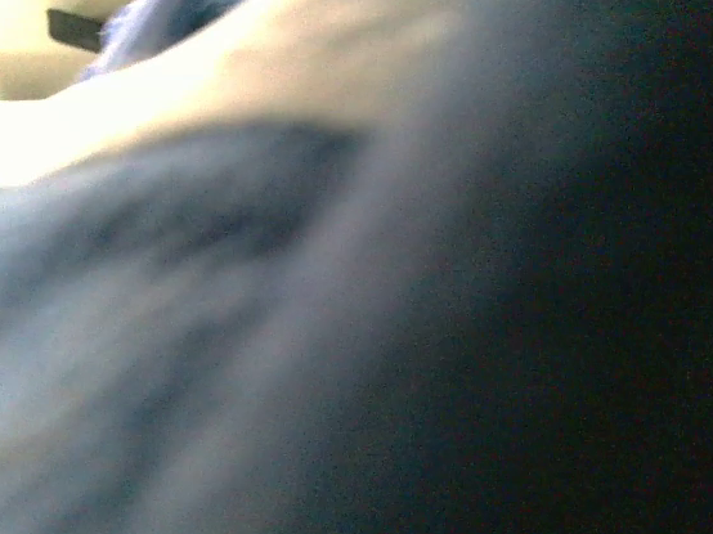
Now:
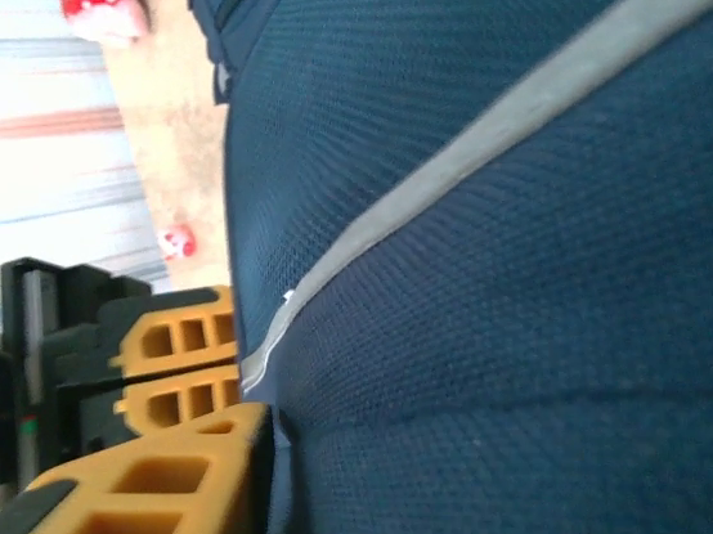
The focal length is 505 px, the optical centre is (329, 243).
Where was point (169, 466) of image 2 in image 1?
moved
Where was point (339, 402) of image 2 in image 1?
on the gripper
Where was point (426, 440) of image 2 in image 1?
on the gripper
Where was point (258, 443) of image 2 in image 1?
on the gripper
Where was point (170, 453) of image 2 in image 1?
moved
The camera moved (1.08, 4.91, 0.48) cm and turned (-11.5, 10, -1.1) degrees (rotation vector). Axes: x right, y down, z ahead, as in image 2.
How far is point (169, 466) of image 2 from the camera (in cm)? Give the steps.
In image 1: it moved, so can't triangulate
Depth by eye ≈ 7.2 cm
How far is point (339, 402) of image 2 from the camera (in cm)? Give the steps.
In image 1: it moves with the camera, so can't triangulate
Depth by eye ≈ 7.9 cm
